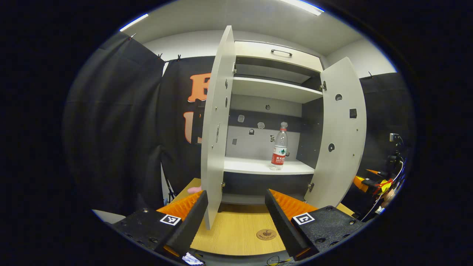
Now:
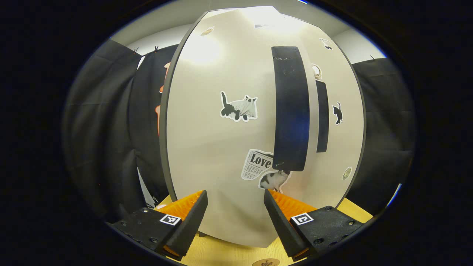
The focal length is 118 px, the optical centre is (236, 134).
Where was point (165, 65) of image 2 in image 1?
[192, 77]
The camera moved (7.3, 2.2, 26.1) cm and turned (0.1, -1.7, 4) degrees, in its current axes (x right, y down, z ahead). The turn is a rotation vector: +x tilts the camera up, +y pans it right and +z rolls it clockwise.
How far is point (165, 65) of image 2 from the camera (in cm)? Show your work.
In image 1: (192, 77)
Lens distortion: too large to triangulate
Depth: about 52.7 cm
